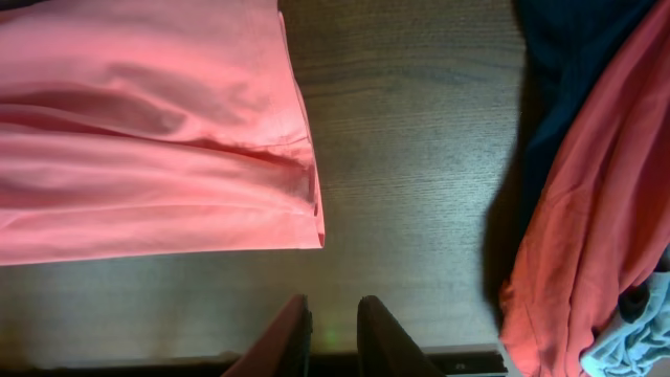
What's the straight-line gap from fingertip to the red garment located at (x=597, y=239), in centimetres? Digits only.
23.0
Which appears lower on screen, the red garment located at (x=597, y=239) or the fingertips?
the fingertips
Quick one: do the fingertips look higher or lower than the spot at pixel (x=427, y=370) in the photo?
higher
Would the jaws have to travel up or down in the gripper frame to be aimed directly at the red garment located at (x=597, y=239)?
down
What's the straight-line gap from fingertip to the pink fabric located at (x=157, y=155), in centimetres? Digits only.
21.6
